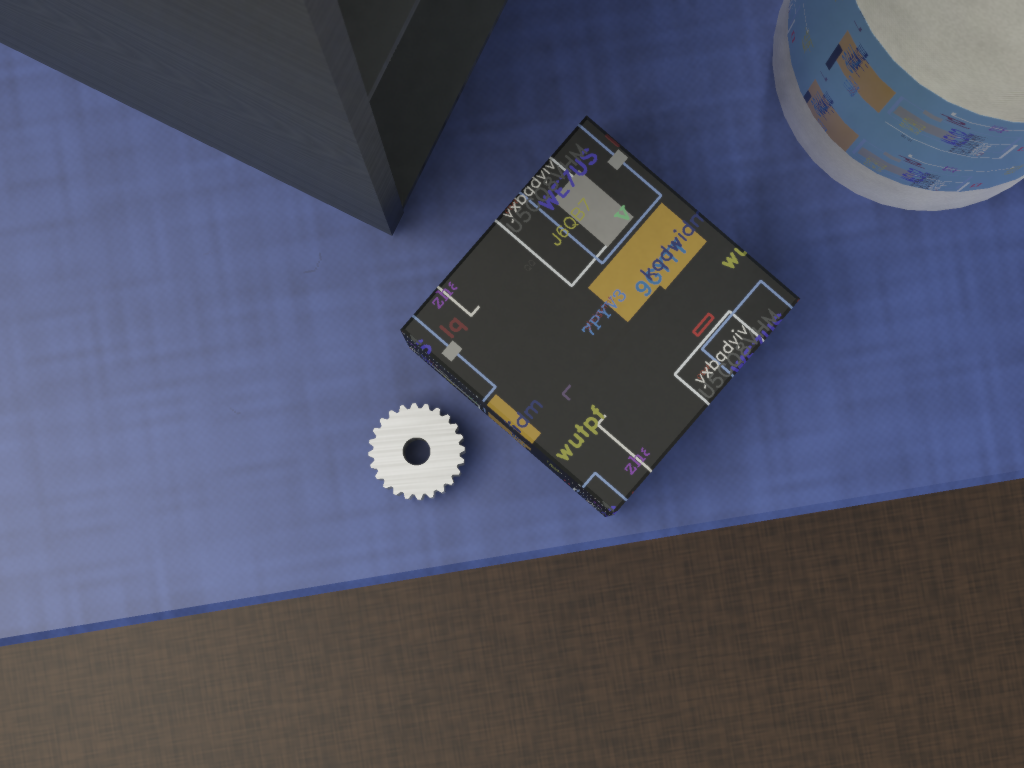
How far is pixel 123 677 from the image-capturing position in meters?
1.504

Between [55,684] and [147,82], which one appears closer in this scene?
[147,82]

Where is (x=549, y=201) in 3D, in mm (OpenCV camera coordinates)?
(8, -41, 654)

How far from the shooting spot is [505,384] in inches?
25.65

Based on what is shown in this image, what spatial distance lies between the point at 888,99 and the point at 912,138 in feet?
0.071

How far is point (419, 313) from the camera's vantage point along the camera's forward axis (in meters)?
0.652

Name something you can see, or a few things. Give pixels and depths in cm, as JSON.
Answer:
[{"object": "box", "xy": [598, 317], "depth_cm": 65.2}]

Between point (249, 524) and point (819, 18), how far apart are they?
195mm

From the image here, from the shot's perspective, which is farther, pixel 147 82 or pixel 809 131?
pixel 809 131

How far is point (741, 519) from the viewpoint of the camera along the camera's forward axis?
0.714 m

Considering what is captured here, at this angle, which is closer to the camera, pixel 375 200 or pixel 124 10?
pixel 124 10

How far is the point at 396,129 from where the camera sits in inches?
28.02

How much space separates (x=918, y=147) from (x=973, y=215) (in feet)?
0.314

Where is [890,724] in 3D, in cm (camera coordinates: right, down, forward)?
(19.4, 17.5, 150.3)

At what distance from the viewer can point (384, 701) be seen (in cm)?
150.3

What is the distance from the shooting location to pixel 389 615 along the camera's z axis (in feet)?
4.939

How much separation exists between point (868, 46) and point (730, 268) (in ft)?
0.287

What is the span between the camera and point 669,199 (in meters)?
0.654
